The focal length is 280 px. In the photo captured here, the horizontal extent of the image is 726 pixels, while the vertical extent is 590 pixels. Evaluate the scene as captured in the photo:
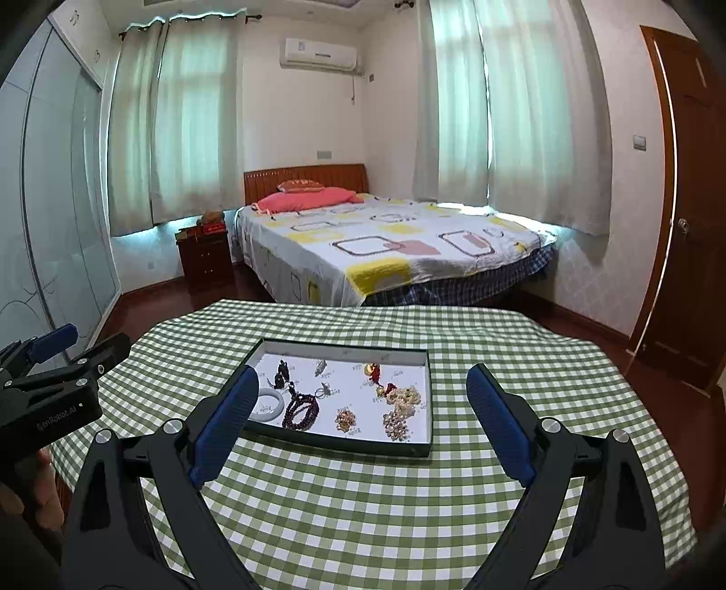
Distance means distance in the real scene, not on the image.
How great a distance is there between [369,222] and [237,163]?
156.0 centimetres

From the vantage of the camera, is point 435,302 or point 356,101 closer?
point 435,302

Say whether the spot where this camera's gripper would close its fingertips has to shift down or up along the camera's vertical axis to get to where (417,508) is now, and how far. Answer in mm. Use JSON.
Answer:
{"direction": "down", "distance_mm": 219}

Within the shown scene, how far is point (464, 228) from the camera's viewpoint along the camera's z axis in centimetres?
138.1

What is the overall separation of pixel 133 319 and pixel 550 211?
3082mm

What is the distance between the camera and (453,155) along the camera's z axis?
1877mm

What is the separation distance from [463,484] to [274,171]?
2.81 m

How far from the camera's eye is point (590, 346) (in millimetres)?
503

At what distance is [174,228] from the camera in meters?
2.13

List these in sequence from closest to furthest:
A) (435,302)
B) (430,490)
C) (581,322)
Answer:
(430,490)
(435,302)
(581,322)

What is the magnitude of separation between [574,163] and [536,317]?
1012 mm

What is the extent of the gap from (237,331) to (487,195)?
1.88m

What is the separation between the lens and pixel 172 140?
5.807ft

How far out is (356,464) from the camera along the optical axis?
321mm

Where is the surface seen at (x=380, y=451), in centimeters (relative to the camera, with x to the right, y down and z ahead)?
(2.3, 20.9, 32.8)

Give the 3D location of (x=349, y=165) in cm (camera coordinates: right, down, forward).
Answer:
(-15.6, -142.1, 289.9)

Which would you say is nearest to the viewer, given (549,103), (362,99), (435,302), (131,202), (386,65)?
(435,302)

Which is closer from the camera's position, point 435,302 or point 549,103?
point 435,302

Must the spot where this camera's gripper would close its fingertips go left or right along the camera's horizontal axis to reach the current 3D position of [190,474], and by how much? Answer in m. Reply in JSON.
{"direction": "left", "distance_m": 0.050}

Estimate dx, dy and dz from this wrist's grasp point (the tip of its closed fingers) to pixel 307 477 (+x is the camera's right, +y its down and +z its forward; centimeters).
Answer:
(-7.3, 20.2, 17.0)

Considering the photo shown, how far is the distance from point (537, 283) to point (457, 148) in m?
1.15

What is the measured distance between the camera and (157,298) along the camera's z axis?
6.663 ft

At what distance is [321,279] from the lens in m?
0.92

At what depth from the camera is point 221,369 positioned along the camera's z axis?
0.50 metres

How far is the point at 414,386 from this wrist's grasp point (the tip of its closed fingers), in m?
0.36

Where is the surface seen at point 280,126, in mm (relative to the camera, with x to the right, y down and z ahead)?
(-844, -1693, 2398)

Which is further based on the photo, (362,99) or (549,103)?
(362,99)
